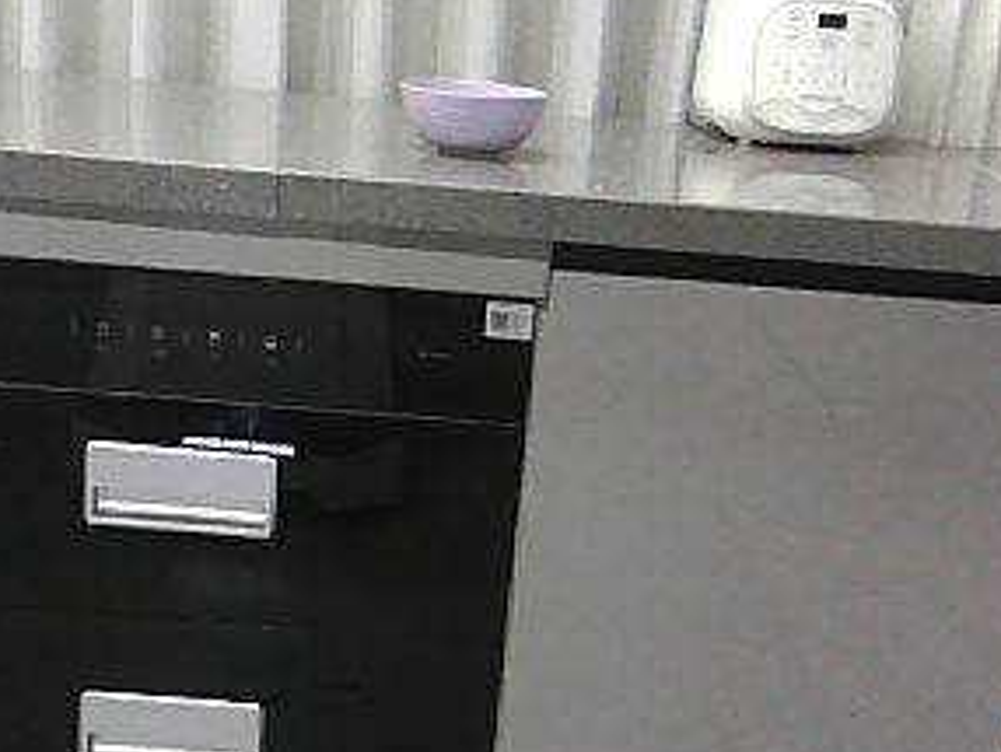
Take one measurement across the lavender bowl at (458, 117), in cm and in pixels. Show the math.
Real span ≈ 11.8 cm
Endpoints: (407, 117), (540, 117)
Span in pixels = 540 - 407 = 133 px
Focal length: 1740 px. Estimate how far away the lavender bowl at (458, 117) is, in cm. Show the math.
Depth = focal length × real span / span in pixels = 1740 × 11.8 / 133 = 154.4 cm
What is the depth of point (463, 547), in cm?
151.7
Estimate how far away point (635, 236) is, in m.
1.408
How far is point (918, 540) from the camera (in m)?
1.499
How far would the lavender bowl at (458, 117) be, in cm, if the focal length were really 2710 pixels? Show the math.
Depth = focal length × real span / span in pixels = 2710 × 11.8 / 133 = 240.4 cm
